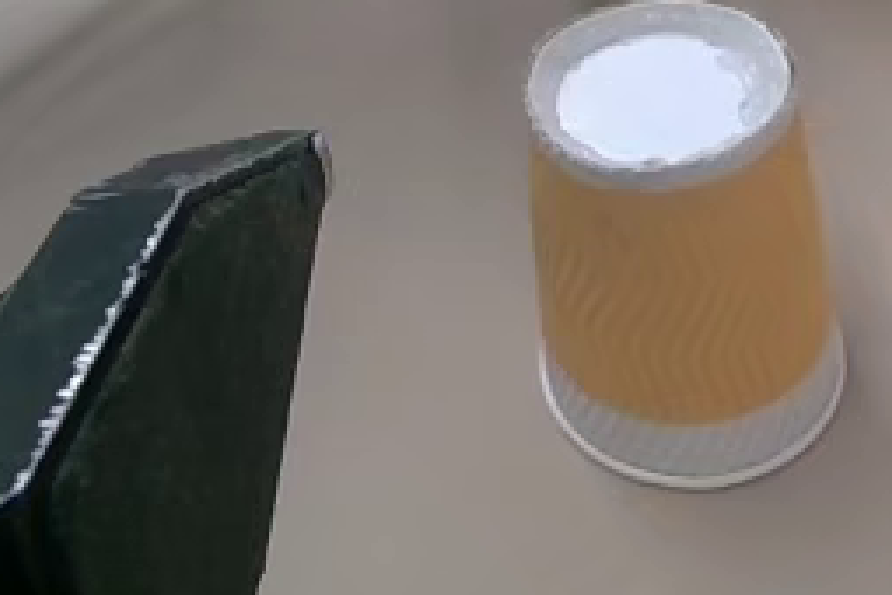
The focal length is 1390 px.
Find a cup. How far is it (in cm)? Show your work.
Position in the image: (694, 355)
Edge pixels: (668, 0), (702, 489)
Apparent size = √((702 − 668)² + (489 − 0)²) = 490 px
Actual size ≈ 10.4 cm
Depth = focal length × actual size / apparent size = 1390 × 10.4 / 490 = 29.5 cm
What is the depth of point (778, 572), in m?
0.28
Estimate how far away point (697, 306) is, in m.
0.27
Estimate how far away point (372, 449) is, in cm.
31.1
